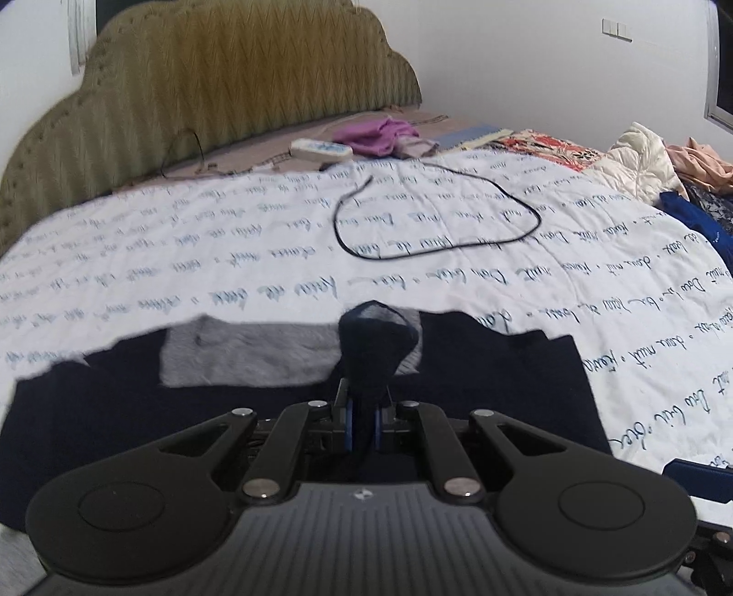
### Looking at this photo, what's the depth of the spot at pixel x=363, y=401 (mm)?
It's 111 mm away.

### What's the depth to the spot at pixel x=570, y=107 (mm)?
The spot at pixel x=570, y=107 sits about 1352 mm away.

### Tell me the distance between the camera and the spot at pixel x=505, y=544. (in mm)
Its depth is about 44 mm.

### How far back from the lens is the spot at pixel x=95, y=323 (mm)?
It's about 274 mm away.

